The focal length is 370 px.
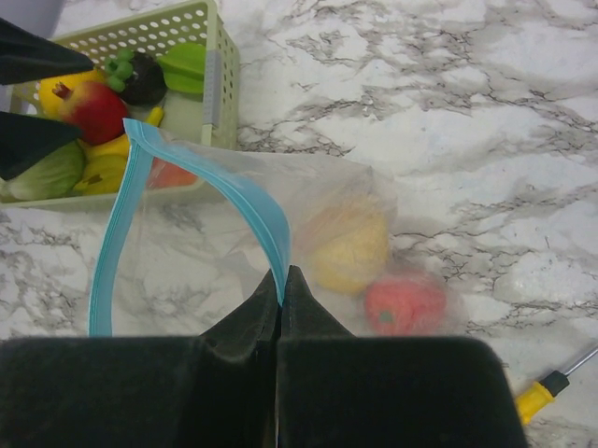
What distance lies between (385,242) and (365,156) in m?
0.10

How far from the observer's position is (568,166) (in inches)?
13.01

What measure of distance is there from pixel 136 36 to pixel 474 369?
50.4 cm

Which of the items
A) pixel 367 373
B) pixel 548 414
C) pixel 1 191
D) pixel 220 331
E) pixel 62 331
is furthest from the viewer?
pixel 62 331

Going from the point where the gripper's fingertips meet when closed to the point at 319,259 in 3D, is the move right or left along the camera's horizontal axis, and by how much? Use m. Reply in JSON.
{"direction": "right", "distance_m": 0.022}

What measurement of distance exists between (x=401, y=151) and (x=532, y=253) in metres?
0.15

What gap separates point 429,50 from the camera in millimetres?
386

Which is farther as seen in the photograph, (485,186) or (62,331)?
(62,331)

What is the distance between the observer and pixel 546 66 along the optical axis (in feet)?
1.15

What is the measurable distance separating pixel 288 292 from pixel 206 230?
1.109 feet

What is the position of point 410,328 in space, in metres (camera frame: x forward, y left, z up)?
(0.323, -0.097, -0.090)

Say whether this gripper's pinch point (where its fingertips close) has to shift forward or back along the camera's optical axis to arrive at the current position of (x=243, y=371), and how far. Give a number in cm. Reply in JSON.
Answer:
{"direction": "back", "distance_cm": 10.5}

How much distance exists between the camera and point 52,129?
1.148ft

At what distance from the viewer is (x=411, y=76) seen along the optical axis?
0.39 m

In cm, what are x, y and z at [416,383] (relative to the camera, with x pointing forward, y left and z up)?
(3.1, -1.0, -1.3)

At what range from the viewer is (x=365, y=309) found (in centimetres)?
33.7

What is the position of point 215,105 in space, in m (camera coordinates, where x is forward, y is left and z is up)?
(0.359, 0.084, 0.118)

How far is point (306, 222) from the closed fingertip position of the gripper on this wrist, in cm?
17.2

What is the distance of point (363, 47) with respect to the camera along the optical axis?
409 mm

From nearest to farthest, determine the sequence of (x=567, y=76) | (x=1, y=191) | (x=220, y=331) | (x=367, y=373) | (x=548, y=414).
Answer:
1. (x=367, y=373)
2. (x=220, y=331)
3. (x=548, y=414)
4. (x=567, y=76)
5. (x=1, y=191)

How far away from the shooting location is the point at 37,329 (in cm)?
48.6

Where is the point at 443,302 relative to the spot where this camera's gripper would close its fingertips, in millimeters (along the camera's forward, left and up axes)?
(192, -139, -52)

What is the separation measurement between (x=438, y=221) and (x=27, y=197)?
0.45m

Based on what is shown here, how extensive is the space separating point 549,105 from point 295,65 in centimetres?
26.8

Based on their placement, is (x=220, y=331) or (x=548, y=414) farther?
(x=548, y=414)

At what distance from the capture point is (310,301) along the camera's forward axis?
0.343ft

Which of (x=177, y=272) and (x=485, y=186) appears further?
(x=177, y=272)
